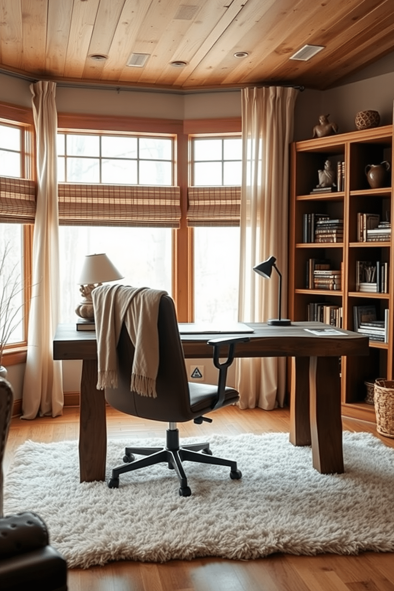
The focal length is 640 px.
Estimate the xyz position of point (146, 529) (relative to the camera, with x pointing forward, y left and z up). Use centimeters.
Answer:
(277, 22, -102)

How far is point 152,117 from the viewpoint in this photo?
5.21 meters

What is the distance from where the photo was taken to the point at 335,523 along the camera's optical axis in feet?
9.29

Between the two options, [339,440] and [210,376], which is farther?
[210,376]

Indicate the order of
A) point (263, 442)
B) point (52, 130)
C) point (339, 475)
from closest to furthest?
1. point (339, 475)
2. point (263, 442)
3. point (52, 130)

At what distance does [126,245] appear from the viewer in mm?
5277

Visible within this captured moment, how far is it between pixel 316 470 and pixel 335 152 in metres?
2.69

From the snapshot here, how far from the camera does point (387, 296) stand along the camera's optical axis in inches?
175

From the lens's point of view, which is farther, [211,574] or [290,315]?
[290,315]

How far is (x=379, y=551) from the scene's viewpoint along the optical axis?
8.62 feet

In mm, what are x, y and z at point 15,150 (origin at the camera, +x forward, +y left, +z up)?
(4883, 1386, 1107)

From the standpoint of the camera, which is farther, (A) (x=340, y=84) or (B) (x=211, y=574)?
(A) (x=340, y=84)

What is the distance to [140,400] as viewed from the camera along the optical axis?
3.16 metres

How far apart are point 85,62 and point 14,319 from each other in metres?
1.99

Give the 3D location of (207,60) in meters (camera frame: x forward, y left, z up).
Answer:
(4.51, -0.07, 1.66)

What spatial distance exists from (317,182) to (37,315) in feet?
8.11

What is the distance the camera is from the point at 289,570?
8.19 ft

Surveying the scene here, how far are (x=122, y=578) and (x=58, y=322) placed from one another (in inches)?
109

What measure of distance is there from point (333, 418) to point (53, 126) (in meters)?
3.00

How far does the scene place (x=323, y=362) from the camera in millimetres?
3496

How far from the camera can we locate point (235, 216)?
5230 mm

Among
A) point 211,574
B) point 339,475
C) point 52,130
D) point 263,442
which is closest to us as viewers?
point 211,574

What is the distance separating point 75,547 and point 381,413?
2408mm
